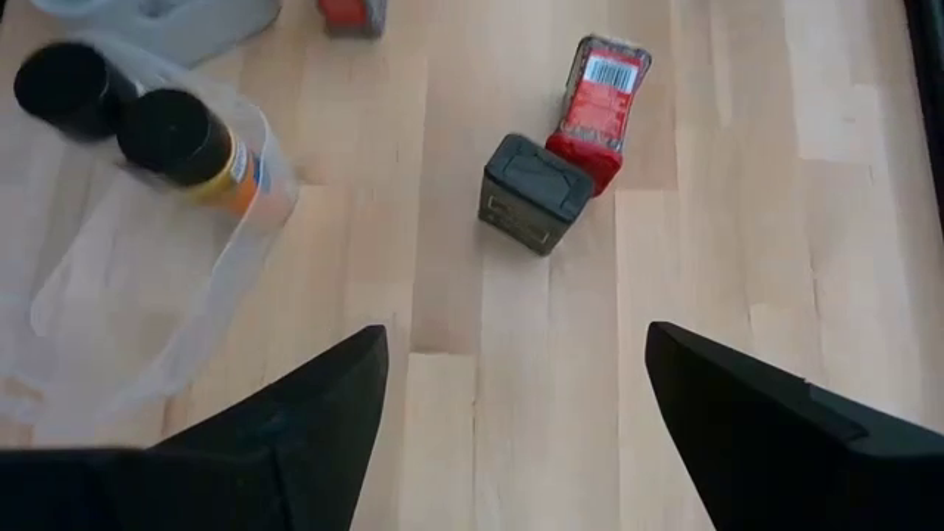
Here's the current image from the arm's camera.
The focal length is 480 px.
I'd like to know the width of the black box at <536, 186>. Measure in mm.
56mm
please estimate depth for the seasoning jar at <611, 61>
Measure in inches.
11.6in
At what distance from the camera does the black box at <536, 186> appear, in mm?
262mm
